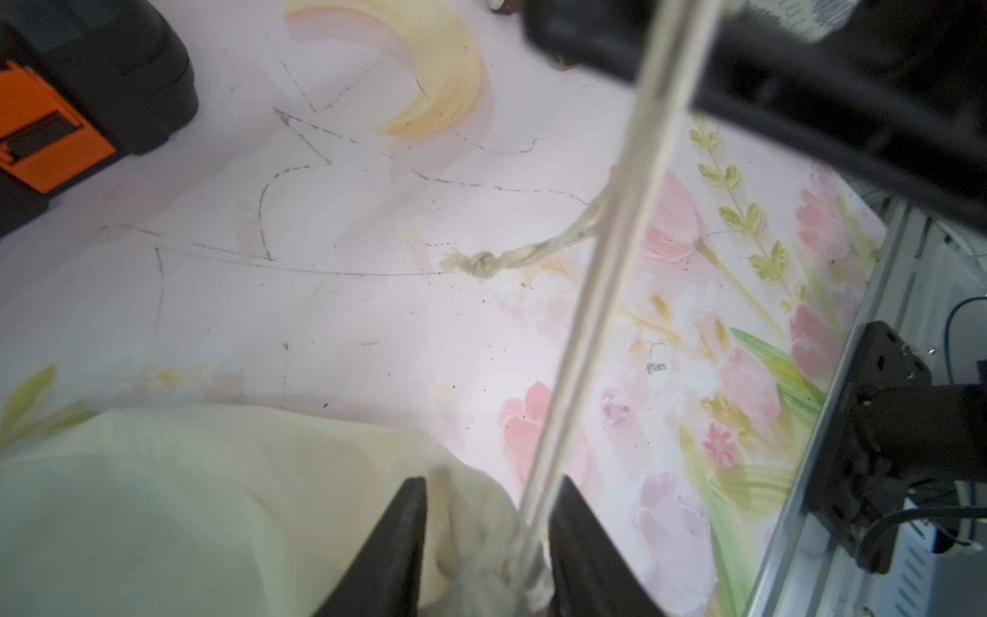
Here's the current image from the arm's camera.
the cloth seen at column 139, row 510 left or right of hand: Left.
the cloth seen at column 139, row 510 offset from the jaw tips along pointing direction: 0.04 m.
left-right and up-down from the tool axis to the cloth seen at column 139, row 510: 0.16 m to the left; 0.06 m down.
